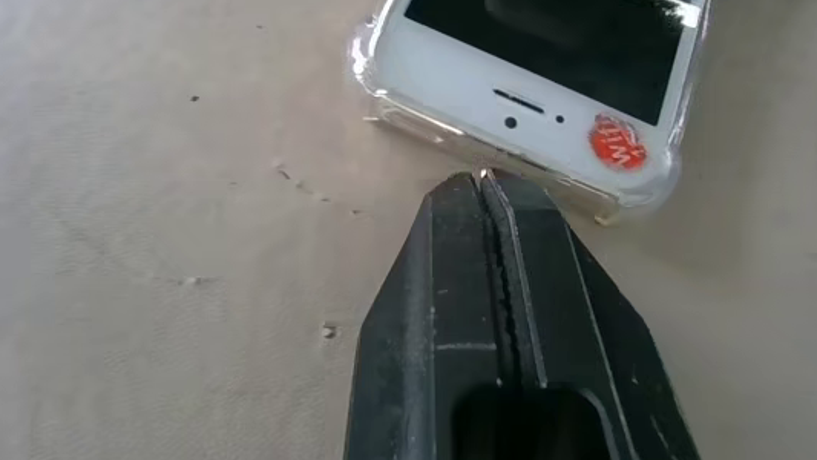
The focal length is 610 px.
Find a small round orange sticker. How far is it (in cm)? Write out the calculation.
Location: (621, 144)
Edge pixels: (589, 132), (646, 158)
Size in the image = √((646 − 589)² + (158 − 132)²) = 63 px
True size ≈ 1.1 cm
Distance from the camera = focal length × true size / size in the image = 610 × 1.1 / 63 = 10.7 cm
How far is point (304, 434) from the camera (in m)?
0.088
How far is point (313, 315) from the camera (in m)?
0.095
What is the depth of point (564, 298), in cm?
6.4
